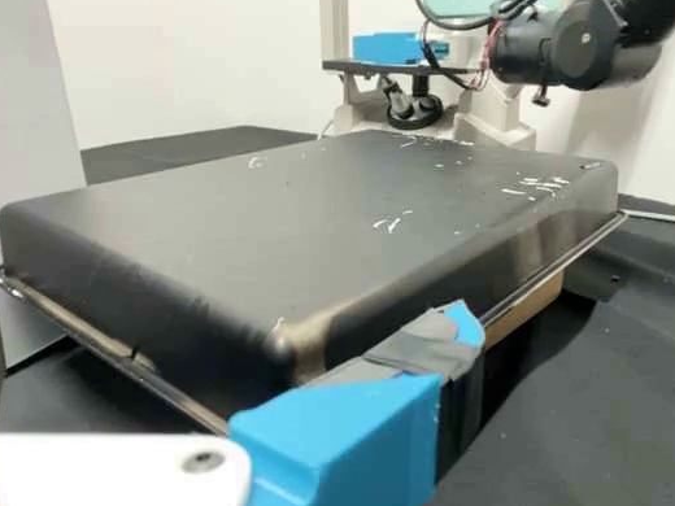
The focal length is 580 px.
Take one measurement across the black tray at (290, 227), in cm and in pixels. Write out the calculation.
Real size ~ 38.8 cm
Edge pixels: (64, 327), (616, 210)
Size in pixels = sqrt((616 - 64)**2 + (327 - 210)**2) = 564 px
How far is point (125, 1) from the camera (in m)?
1.124
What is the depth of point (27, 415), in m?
0.355
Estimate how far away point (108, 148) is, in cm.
111.4
